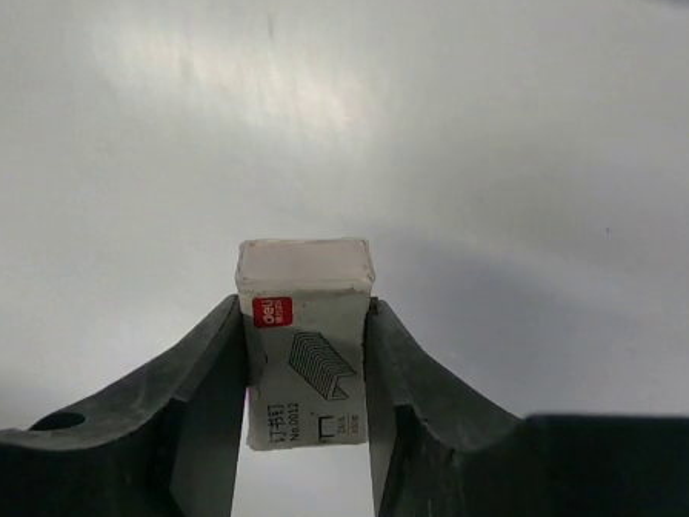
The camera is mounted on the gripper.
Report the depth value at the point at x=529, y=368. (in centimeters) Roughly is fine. 25 centimeters.
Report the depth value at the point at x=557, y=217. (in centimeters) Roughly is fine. 24 centimeters.
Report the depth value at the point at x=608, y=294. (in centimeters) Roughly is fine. 25 centimeters.
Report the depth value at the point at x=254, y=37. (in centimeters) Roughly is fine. 24 centimeters.
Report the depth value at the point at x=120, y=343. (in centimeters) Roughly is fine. 27 centimeters.
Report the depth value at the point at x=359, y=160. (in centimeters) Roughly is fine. 25 centimeters.
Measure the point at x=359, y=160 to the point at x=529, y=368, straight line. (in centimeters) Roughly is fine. 11 centimeters.
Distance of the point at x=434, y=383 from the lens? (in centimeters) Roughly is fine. 9 centimeters.
